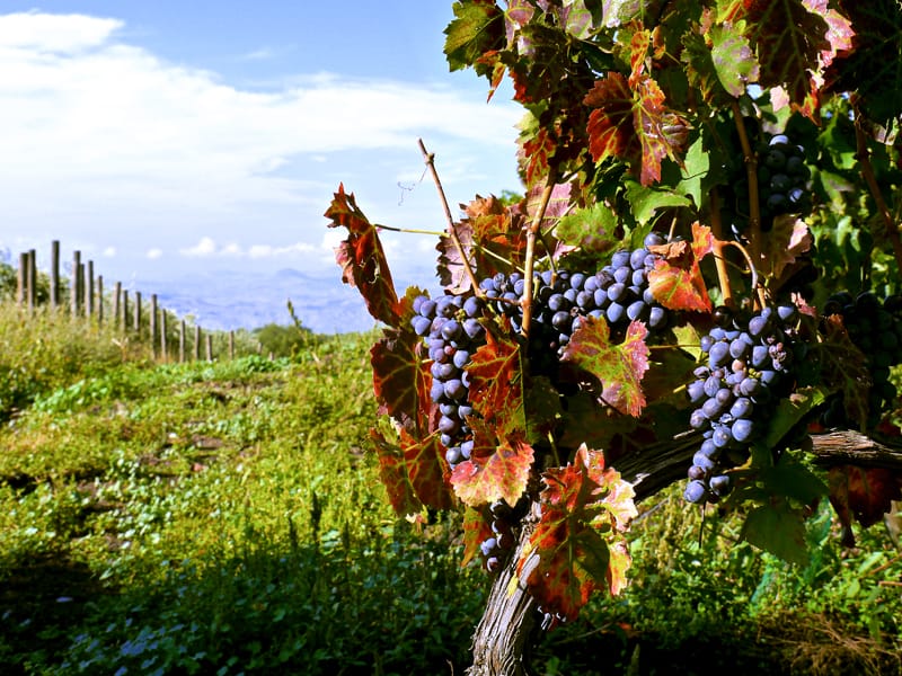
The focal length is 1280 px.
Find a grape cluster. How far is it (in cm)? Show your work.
Location: (737, 392)
Opposite edges: (697, 503), (769, 307)
Size in pixels = sqrt((769 - 697)**2 + (503 - 307)**2) = 209 px
Real size ~ 16.4 cm
Distance = focal length * real size / size in pixels = 1280 * 16.4 / 209 = 100.4 cm
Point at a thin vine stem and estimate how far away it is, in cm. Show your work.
Location: (531, 248)
Opposite edges: (524, 336), (551, 167)
Size in pixels = sqrt((551 - 524)**2 + (336 - 167)**2) = 171 px
Real size ~ 14.4 cm
Distance = focal length * real size / size in pixels = 1280 * 14.4 / 171 = 107.8 cm
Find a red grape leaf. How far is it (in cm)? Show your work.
Location: (577, 535)
Opposite edges: (557, 612), (600, 452)
Size in pixels = sqrt((600 - 557)**2 + (612 - 452)**2) = 166 px
Real size ~ 13.3 cm
Distance = focal length * real size / size in pixels = 1280 * 13.3 / 166 = 102.6 cm
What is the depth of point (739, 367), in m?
0.998
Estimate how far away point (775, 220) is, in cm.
104.4
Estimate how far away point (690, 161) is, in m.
1.040
